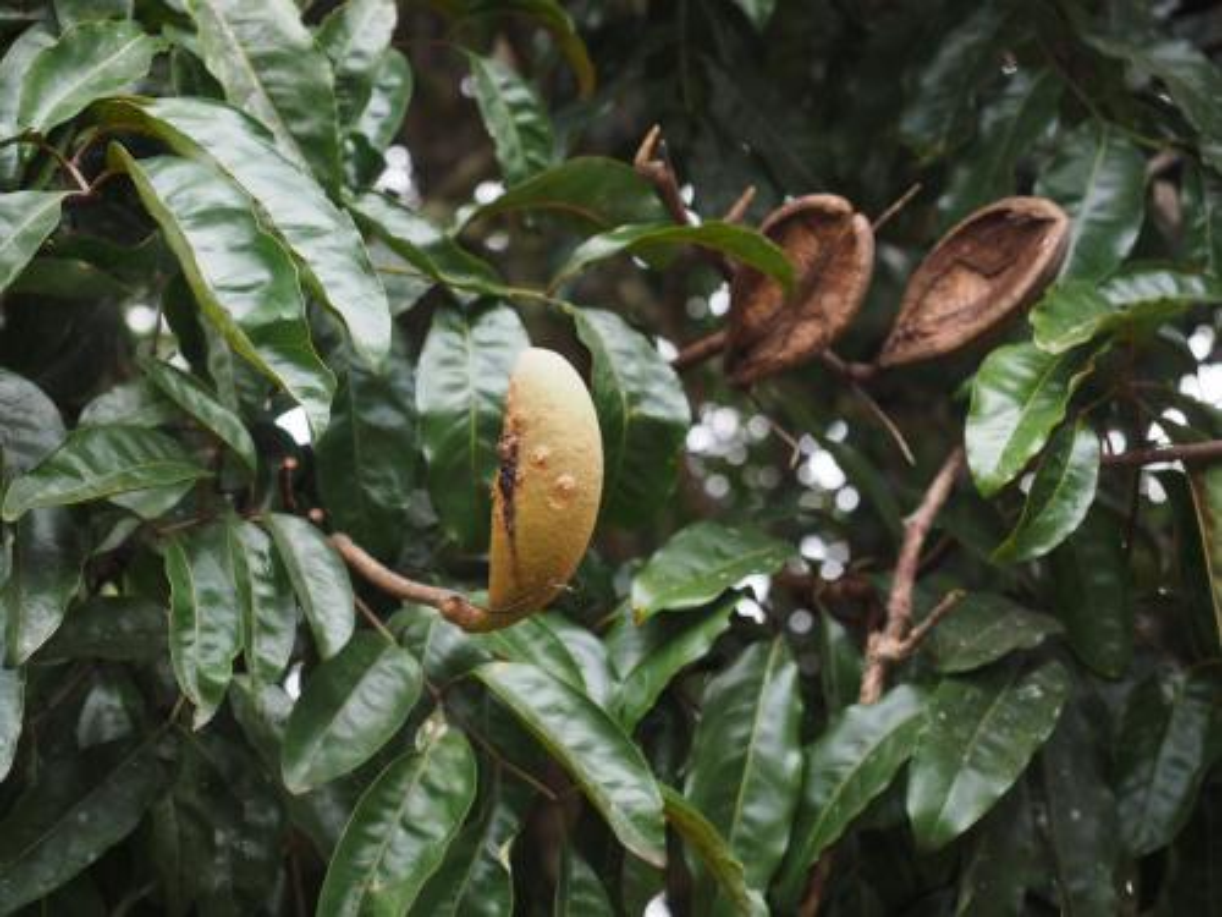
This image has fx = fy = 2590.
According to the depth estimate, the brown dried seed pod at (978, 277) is 1.418 m from the camera.
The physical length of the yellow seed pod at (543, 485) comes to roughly 0.108 m.
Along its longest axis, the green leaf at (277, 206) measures 0.142 m.
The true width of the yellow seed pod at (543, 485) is 0.043 m.
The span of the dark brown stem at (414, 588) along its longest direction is 0.084 m.
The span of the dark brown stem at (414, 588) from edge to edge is 0.009 m.
